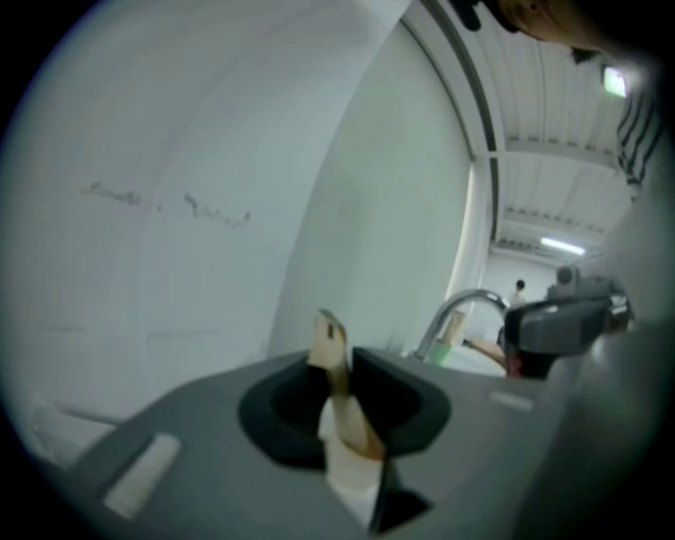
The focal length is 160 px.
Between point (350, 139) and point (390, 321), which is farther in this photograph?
point (390, 321)

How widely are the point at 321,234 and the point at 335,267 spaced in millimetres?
81

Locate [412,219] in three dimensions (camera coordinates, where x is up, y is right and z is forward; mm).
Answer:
(185, 270, 541)

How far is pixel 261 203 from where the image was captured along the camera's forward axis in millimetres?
92

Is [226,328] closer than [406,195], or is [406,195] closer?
[226,328]

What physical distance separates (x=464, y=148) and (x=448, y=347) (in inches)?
66.41

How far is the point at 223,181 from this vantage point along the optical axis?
75 millimetres

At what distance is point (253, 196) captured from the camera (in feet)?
0.290

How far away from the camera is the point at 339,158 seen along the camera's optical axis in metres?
0.291

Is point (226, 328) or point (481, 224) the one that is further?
point (481, 224)

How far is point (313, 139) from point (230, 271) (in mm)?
113

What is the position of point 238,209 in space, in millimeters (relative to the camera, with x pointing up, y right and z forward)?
(37, -62, 85)

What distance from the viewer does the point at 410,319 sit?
2.488ft

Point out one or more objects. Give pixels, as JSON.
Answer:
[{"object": "toothbrush", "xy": [330, 346]}]

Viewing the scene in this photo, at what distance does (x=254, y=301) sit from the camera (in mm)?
105

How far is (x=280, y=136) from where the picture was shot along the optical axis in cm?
8.6

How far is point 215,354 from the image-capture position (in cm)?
9.1

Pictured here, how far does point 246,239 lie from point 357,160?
0.340 meters
